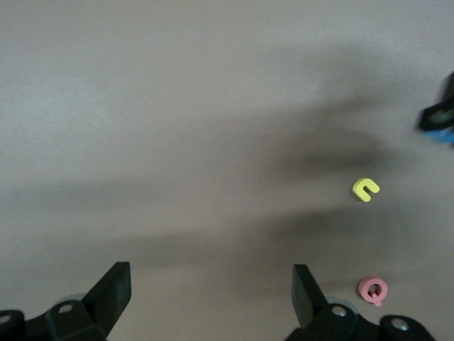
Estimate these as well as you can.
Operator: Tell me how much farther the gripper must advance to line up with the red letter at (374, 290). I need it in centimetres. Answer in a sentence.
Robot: Looking down the gripper's axis, the fingertips are behind the red letter at (374, 290) by 16.8 centimetres.
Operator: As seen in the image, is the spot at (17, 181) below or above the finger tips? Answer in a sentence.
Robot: The spot at (17, 181) appears above the finger tips in the image.
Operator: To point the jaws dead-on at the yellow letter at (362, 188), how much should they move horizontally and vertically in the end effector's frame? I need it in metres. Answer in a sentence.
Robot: The alignment correction needed for the yellow letter at (362, 188) in gripper coordinates is 0.162 metres right and 0.032 metres up.
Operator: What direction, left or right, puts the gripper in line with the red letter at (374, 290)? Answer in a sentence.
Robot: To center on the red letter at (374, 290), the arm must translate right.
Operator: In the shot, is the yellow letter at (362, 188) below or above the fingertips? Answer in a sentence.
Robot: In the shot, the yellow letter at (362, 188) is above the fingertips.
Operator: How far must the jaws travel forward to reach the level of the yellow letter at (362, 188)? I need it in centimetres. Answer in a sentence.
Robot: Ignoring sideways offset, the yellow letter at (362, 188) is ahead of the fingertips along the gripper's pointing direction by 15.3 centimetres.
